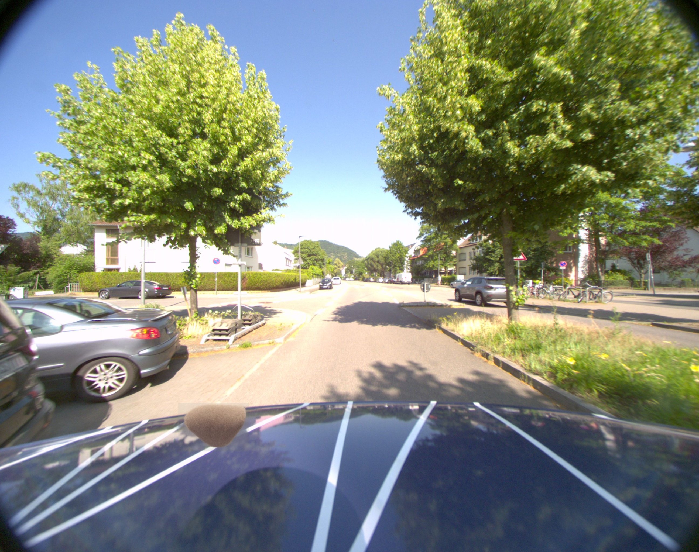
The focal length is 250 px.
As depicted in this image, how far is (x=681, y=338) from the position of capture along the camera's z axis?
6.97 metres

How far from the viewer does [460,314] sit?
1084 centimetres

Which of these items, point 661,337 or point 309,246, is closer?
point 661,337

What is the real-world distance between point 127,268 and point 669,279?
69.3 meters

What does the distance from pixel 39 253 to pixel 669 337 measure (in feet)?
178

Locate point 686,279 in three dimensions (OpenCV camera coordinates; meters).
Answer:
(45.41, 0.05, 33.22)

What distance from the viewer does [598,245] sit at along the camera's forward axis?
89.7 ft

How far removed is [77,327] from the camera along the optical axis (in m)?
3.27

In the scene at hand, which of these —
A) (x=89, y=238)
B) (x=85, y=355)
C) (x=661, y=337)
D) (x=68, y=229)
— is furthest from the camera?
(x=89, y=238)

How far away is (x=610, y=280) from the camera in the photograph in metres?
28.2

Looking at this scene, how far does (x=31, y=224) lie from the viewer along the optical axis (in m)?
34.3

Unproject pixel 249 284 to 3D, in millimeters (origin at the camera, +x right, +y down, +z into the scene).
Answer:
(-8774, 516, 21156)

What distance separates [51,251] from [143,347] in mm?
49993

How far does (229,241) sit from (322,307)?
7661mm

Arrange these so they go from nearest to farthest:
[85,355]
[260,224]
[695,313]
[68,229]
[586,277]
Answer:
1. [85,355]
2. [260,224]
3. [695,313]
4. [586,277]
5. [68,229]

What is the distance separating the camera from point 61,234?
1385 inches

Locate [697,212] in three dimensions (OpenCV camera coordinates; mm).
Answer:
(10499, -2005, 7442)

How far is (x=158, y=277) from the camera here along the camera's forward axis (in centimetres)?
2017

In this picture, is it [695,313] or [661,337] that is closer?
[661,337]

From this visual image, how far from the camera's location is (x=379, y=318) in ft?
33.0

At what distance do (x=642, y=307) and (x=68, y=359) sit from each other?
2167 centimetres

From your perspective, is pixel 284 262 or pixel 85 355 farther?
pixel 284 262

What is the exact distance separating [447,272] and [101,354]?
53903 mm
